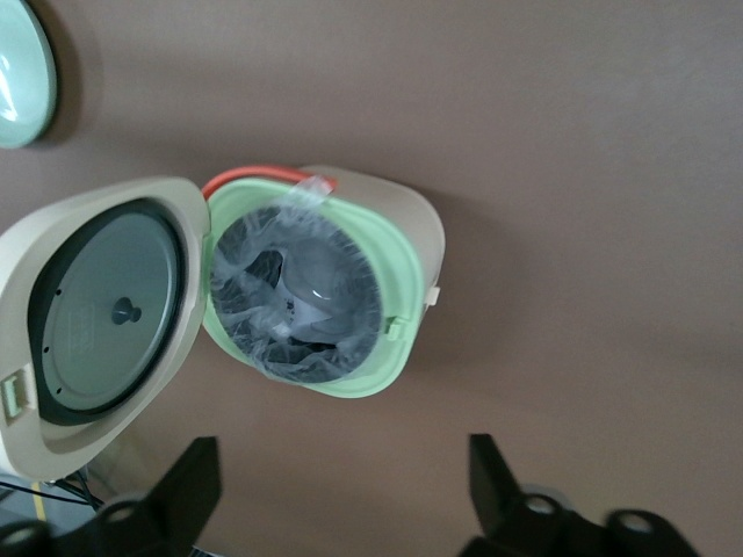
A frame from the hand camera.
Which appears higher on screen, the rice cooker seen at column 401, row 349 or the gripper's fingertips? the rice cooker seen at column 401, row 349
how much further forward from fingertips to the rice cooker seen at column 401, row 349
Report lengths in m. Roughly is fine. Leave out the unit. 0.17
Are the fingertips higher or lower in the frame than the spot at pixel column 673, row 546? higher
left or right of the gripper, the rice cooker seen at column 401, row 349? right
